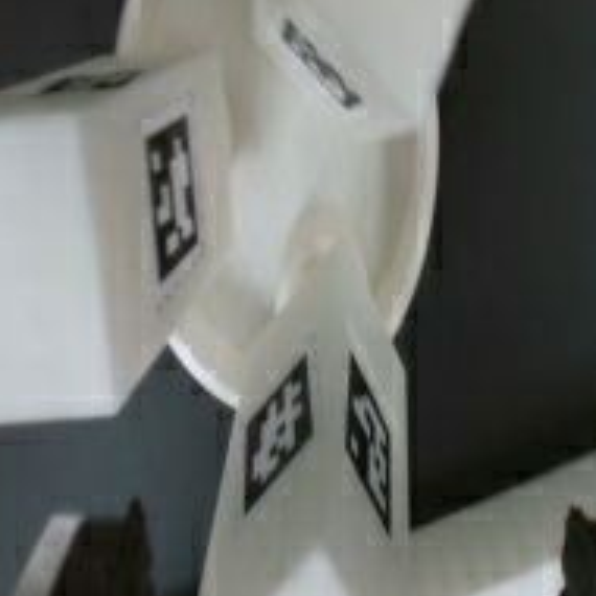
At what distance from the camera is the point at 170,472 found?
21.4 centimetres

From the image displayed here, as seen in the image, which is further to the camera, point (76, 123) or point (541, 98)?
point (541, 98)

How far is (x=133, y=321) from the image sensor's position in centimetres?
11.0

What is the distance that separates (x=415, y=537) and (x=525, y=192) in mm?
93

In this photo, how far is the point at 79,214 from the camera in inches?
3.81

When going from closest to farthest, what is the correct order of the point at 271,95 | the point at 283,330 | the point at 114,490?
the point at 283,330, the point at 271,95, the point at 114,490

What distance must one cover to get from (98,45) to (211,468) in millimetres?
103

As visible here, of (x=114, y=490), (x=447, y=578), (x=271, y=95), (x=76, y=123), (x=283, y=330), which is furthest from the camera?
(x=114, y=490)

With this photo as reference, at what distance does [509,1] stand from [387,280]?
7.0 centimetres

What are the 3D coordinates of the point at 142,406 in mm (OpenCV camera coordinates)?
(-64, 25, 208)

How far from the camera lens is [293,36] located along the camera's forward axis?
0.115 meters

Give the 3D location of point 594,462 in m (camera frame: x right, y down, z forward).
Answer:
(0.123, 0.038, 0.201)

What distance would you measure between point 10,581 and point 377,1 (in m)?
0.223

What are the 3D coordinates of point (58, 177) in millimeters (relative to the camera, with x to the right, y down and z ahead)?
(-45, -13, 95)

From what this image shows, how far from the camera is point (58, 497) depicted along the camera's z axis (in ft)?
0.716

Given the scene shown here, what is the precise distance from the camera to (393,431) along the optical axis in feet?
0.449

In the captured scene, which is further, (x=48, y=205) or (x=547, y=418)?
(x=547, y=418)

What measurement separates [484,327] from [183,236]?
0.125 metres

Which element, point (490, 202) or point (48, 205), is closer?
point (48, 205)

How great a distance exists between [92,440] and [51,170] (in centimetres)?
13.3

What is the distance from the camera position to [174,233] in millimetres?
126

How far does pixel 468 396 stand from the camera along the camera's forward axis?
202 mm

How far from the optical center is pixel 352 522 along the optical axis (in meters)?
0.106
